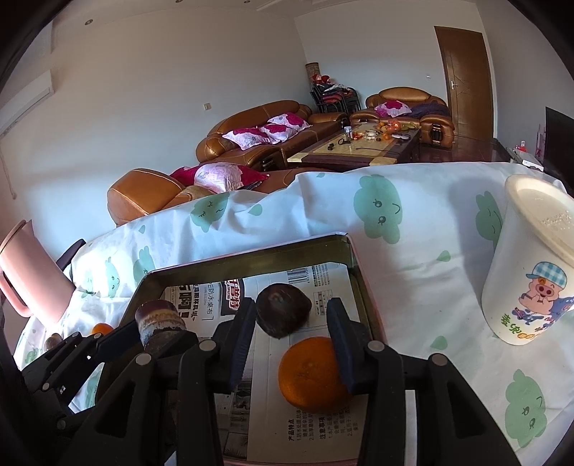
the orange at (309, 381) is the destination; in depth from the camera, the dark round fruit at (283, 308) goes closer
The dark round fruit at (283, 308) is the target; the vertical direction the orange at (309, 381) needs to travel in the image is up.
